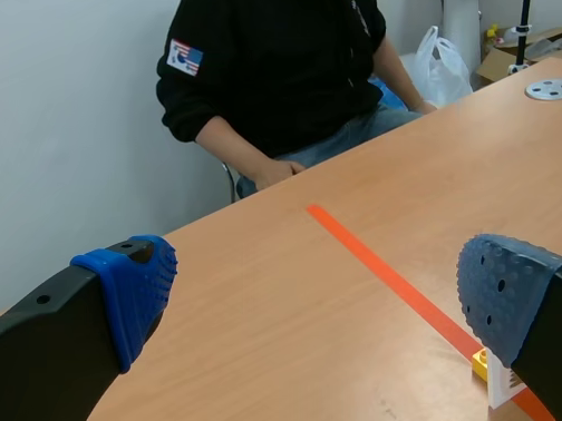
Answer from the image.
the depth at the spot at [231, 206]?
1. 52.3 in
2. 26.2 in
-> 2. 26.2 in
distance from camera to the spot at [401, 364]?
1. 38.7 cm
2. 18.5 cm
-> 1. 38.7 cm
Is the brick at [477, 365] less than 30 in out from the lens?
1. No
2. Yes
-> 2. Yes
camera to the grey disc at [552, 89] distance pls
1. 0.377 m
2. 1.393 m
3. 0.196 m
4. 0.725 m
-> 4. 0.725 m
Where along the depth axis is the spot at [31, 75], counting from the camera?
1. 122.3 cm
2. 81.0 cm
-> 2. 81.0 cm
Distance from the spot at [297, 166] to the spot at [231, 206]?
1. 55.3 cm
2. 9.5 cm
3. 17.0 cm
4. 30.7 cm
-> 4. 30.7 cm
